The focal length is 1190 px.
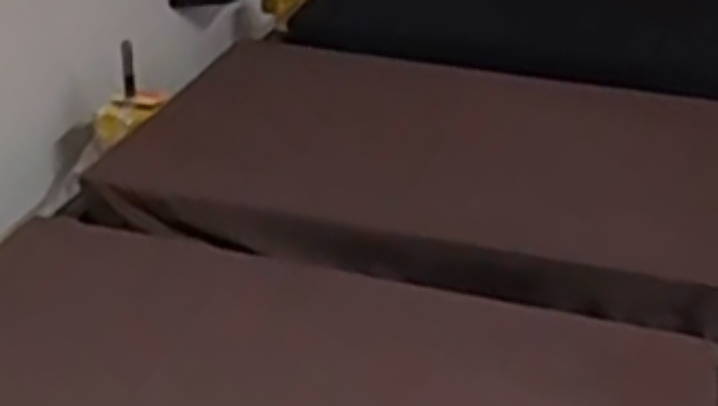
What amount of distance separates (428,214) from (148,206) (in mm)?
544

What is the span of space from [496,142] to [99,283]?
63.7cm

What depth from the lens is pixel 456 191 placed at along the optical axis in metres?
1.560

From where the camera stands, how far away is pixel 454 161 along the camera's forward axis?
5.032ft

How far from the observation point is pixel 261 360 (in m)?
0.981

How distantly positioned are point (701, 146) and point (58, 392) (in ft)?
2.723

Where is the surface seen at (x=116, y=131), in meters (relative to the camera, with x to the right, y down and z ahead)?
(-0.270, -0.080, 1.335)

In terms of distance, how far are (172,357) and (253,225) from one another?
18.2cm

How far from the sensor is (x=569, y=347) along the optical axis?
3.072 feet

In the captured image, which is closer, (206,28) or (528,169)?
(528,169)

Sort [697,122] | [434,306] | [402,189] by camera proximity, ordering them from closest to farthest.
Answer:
1. [434,306]
2. [697,122]
3. [402,189]

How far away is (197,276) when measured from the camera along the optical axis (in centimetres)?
100.8

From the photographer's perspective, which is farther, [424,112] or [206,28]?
[206,28]

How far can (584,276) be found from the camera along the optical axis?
3.427ft

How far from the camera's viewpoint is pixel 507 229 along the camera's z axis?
1.591 meters

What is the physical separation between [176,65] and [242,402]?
77.5cm

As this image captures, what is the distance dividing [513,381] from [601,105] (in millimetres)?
551

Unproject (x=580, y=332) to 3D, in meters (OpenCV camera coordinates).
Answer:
(0.176, 0.102, 0.948)

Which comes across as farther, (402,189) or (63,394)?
(402,189)

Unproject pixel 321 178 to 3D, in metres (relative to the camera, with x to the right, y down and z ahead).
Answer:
(-0.050, -0.033, 1.602)

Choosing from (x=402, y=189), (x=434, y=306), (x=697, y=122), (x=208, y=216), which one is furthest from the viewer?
(x=402, y=189)

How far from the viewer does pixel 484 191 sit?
1.550m

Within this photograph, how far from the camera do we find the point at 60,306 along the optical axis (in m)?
0.990
